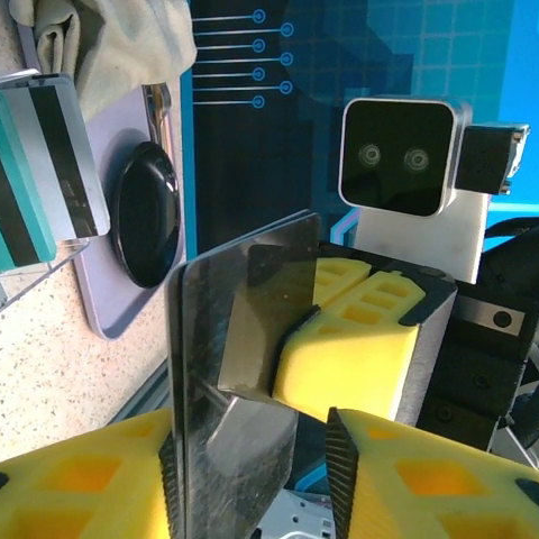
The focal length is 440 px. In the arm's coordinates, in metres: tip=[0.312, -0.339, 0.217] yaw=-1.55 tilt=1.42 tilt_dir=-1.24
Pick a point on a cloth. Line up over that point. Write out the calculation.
Cloth: at (117, 45)
Going straight down, the gripper lands at: (239, 427)
Gap right in the image ~ 0.252 m, ignoring height (the point only appears left of the landing spot because of the viewpoint)
Gap up in the image ~ 0.167 m
Image right, in the arm's axes = (cos(yaw), sin(yaw)) = (cos(-1.55), sin(-1.55)) = (0.021, -1.000)
Image up, in the arm's axes = (-sin(yaw), cos(yaw)) = (1.000, 0.021)
Move = gap right * image right + gap up * image up = 0.252 * (0.021, -1.000) + 0.167 * (1.000, 0.021) = (0.172, -0.248) m
New position = tip + move = (0.312, -0.339) + (0.172, -0.248) = (0.484, -0.587) m
Distance to move = sqrt(0.172**2 + (-0.248)**2) = 0.302 m
Already lined up (within 0.02 m)? 0.302 >= 0.02, so no
